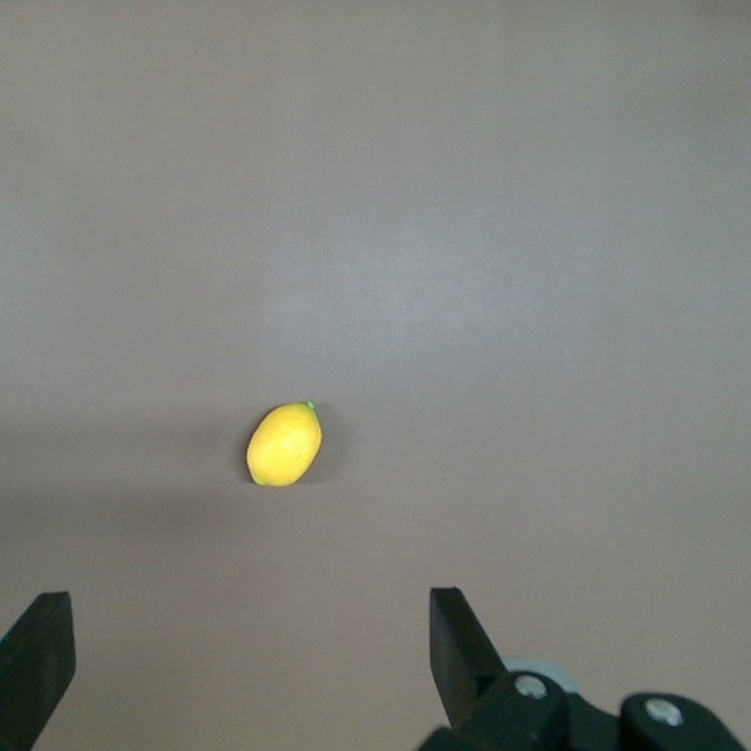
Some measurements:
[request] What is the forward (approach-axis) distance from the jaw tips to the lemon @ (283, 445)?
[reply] About 0.40 meters along the axis.
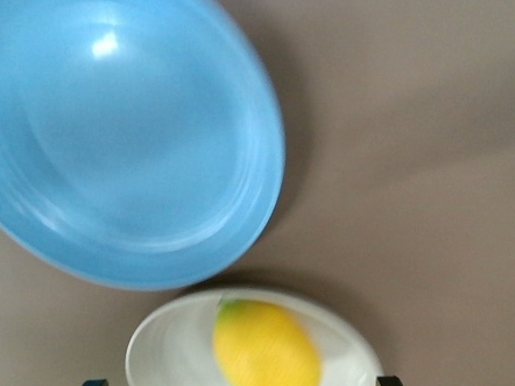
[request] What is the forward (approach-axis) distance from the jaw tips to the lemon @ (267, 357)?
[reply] About 0.13 meters along the axis.
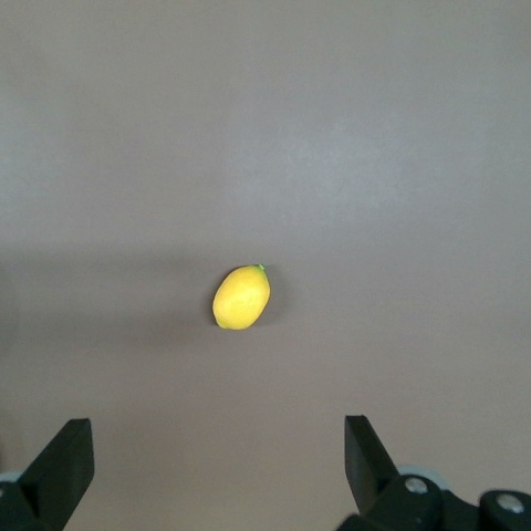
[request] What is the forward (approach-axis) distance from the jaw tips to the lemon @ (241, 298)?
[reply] About 0.36 meters along the axis.
